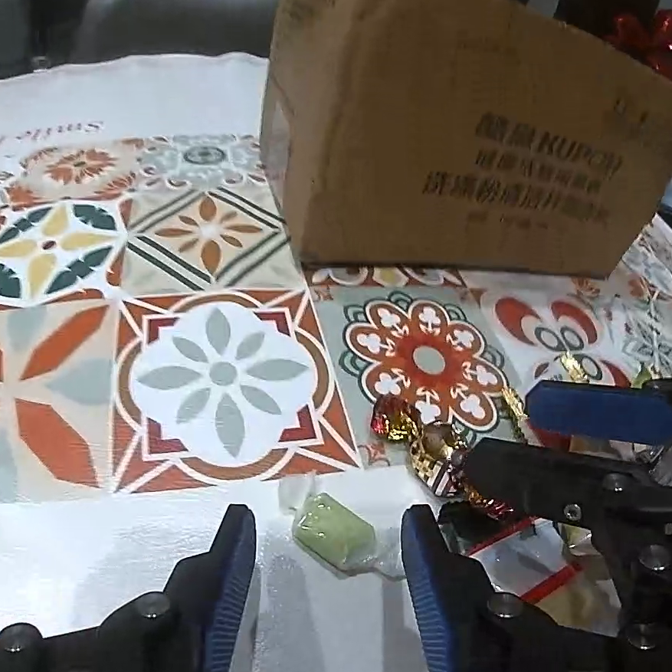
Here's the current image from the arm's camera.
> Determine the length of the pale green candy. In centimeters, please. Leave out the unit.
3
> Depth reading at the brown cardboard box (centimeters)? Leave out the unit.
17
